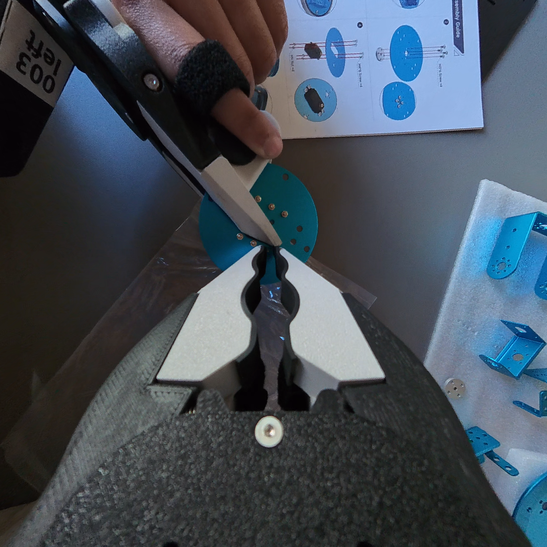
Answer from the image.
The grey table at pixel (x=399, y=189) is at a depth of 22 centimeters.
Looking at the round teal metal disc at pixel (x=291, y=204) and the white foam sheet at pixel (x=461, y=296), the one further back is the white foam sheet.
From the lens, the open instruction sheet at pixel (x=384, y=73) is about 22 centimeters away.
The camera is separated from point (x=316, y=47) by 21 centimeters.
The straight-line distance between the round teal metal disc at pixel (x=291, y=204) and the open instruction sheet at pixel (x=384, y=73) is 18 centimeters.
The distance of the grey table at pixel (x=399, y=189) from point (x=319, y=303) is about 19 centimeters.
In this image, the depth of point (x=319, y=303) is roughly 9 centimeters.
